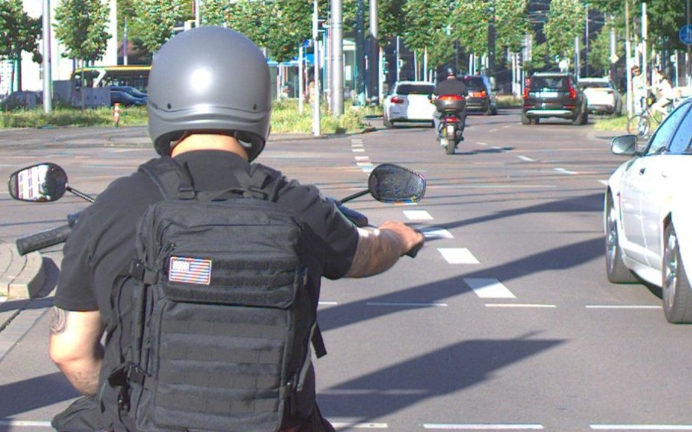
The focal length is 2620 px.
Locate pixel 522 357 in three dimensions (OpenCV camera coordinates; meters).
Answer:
(0.94, 0.75, 14.10)

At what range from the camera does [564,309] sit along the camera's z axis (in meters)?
17.1

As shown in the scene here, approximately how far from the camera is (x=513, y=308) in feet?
56.0

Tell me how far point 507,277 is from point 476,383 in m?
6.58

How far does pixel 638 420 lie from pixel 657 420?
0.10m

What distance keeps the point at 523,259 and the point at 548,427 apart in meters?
9.74

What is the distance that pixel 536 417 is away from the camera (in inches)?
461

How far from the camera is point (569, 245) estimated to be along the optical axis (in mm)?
22601

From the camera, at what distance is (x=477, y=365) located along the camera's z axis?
13.7 metres

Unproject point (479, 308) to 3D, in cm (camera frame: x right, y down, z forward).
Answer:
(86, 59, 1701)

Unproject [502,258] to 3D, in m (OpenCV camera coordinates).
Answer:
(1.25, 0.34, 21.03)

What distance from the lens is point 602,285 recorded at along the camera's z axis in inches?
744

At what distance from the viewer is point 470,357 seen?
1413 centimetres

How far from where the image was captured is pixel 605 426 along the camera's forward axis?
11.5 metres

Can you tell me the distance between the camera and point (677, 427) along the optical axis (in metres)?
11.4
